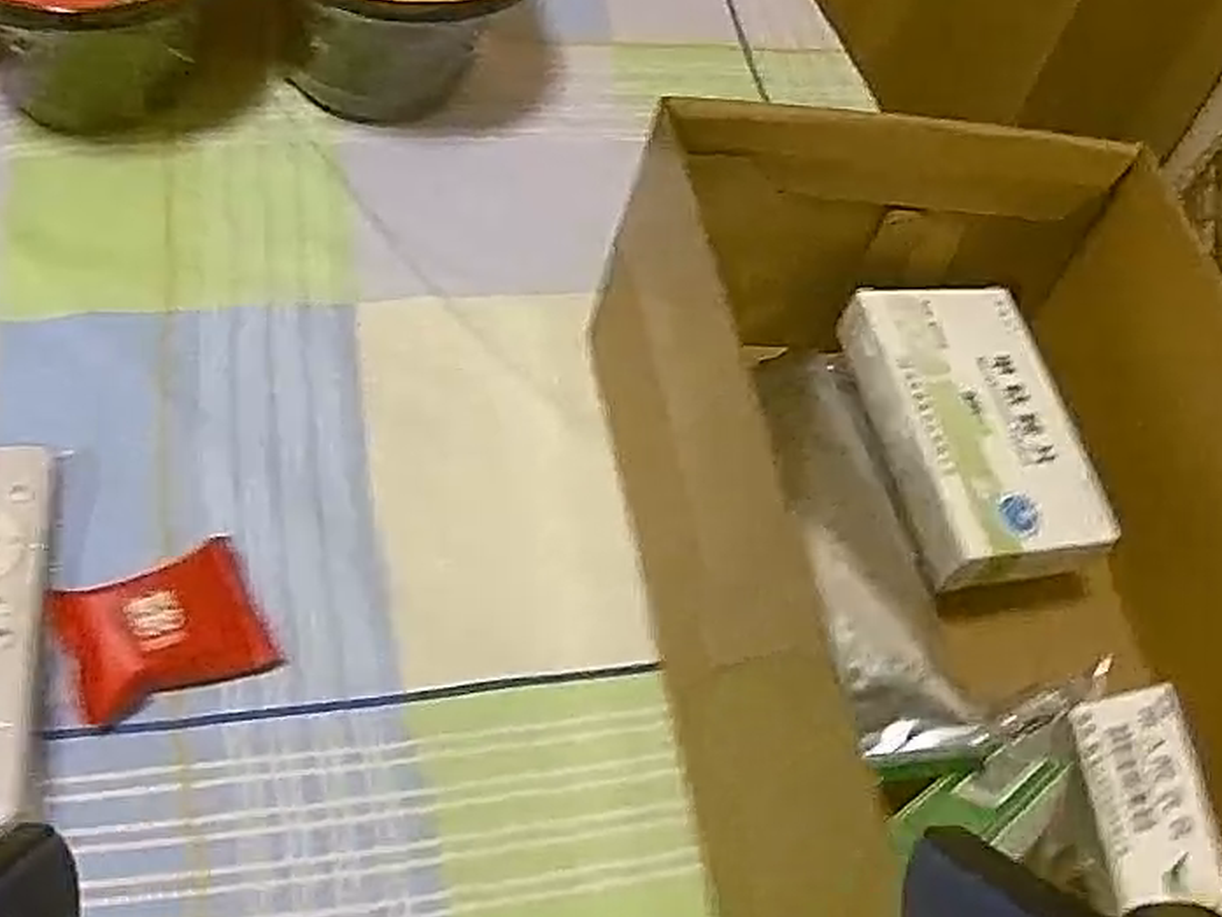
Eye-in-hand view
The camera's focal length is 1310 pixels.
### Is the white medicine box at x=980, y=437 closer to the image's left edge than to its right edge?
no

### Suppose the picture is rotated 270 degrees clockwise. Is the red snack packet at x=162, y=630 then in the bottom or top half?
bottom

